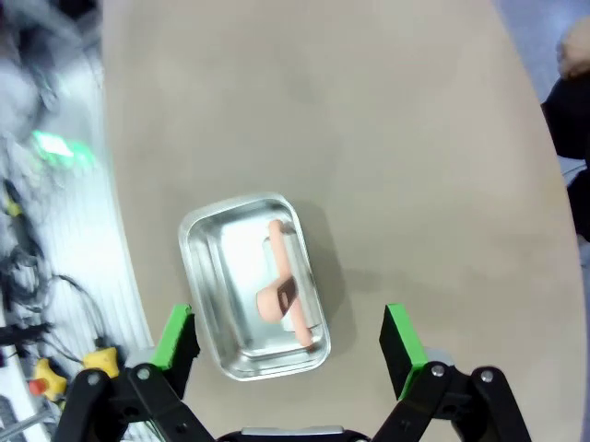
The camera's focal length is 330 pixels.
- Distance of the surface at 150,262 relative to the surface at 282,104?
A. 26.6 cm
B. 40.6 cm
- A. 26.6 cm
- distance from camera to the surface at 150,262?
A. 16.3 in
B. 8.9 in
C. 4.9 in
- A. 16.3 in
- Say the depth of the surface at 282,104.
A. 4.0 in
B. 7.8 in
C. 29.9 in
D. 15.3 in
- D. 15.3 in
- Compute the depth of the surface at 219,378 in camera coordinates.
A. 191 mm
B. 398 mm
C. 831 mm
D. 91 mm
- B. 398 mm
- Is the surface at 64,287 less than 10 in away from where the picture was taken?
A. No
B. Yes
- A. No
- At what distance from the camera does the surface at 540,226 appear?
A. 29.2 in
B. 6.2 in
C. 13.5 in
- C. 13.5 in
